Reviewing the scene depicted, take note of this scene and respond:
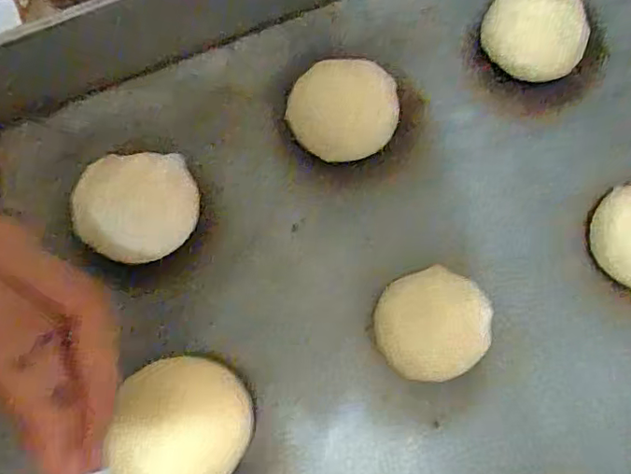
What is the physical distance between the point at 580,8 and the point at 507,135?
74 mm

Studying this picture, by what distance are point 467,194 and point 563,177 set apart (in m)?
0.055

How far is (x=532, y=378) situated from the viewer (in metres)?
0.294

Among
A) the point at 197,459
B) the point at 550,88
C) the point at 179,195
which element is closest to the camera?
the point at 197,459

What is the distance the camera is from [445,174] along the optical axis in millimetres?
313

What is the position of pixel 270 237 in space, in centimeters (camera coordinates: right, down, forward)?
(-2.4, 0.0, 30.0)

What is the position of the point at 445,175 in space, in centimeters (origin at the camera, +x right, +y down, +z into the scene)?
(7.3, -3.4, 31.3)

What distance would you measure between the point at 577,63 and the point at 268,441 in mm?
262

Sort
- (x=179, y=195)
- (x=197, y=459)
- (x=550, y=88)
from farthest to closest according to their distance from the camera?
1. (x=550, y=88)
2. (x=179, y=195)
3. (x=197, y=459)

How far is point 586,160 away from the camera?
31.3 cm

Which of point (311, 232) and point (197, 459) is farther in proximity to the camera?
point (311, 232)

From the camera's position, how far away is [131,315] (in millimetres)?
284

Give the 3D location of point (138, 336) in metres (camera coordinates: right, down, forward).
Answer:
(-0.090, 0.050, 0.282)

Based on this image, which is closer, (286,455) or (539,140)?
(286,455)

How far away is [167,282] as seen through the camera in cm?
28.8

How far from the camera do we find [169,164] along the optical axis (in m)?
0.283

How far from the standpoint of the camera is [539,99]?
31.4 centimetres

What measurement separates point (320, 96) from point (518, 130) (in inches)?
4.54

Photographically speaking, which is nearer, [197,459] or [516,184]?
[197,459]

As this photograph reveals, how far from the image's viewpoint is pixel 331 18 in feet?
1.053

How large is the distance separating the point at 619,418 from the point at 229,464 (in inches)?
7.79

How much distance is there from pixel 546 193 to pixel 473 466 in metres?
0.153

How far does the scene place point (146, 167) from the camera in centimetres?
28.1
